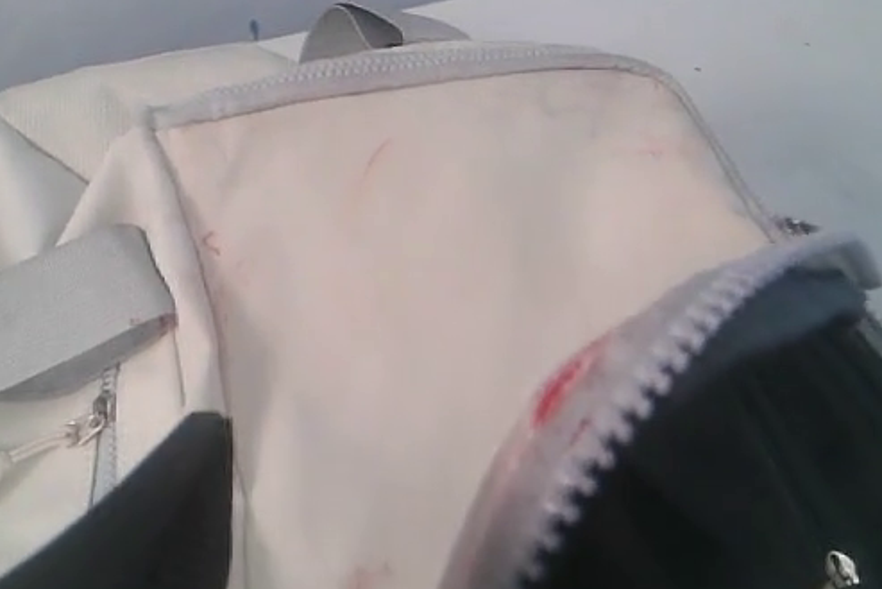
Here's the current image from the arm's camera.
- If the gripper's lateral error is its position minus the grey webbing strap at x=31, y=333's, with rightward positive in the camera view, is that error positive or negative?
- positive
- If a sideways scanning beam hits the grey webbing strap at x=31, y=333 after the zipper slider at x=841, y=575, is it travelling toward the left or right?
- left
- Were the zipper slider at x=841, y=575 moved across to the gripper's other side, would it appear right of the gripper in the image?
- no
